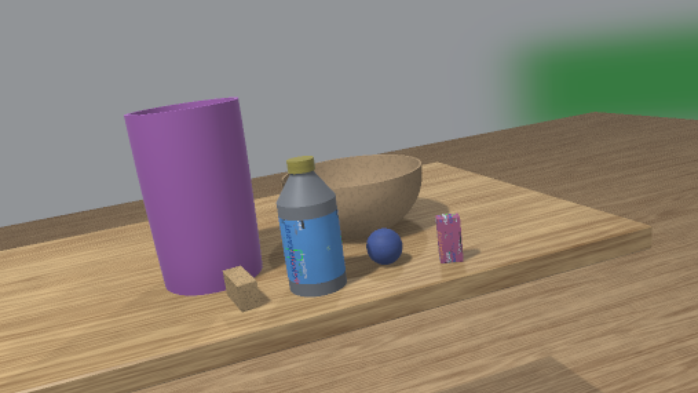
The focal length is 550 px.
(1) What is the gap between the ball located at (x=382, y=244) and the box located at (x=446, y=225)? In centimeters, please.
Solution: 4.1 centimeters
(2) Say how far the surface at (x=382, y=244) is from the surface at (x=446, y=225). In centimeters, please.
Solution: 7.6 centimeters
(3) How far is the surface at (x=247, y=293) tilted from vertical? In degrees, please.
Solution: 0 degrees
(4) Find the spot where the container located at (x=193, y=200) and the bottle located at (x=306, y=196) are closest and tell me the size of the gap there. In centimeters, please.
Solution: 5.4 centimeters
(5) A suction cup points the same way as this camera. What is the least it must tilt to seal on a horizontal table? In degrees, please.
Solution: 75 degrees
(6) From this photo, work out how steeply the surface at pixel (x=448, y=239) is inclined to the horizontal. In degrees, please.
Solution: 90 degrees
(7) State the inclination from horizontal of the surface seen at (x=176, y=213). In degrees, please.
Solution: 88 degrees
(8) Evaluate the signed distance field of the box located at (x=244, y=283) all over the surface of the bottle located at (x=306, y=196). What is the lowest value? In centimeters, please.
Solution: 4.0 centimeters
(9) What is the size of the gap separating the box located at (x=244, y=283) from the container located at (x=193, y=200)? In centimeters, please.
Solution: 1.4 centimeters
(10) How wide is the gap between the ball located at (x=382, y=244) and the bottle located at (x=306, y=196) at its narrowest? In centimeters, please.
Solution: 3.5 centimeters
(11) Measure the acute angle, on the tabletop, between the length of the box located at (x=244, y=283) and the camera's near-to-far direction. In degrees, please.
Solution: 27 degrees
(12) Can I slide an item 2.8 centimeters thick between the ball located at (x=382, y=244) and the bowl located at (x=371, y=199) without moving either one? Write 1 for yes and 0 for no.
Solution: 1
